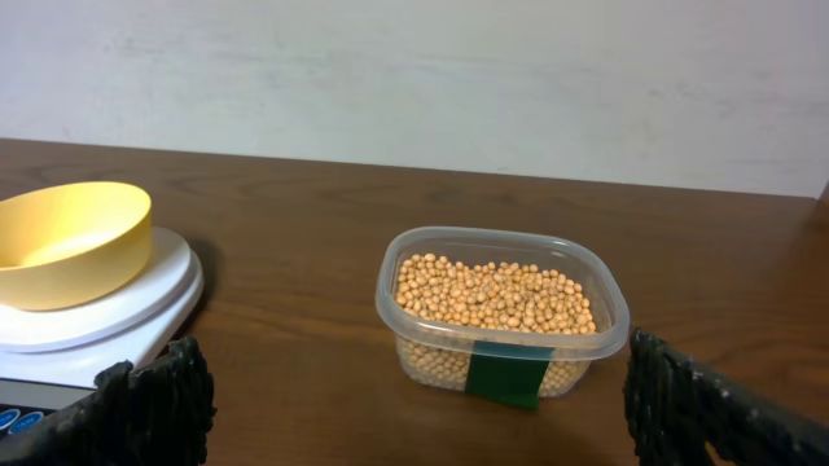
1. In the camera's view, which direction should the gripper travel to get farther from the green tape strip, left or right?
left
2. A hand reaching in from which edge of the photo is more likely to knock the pale-yellow bowl seen at <75, 237>, right or left?
left
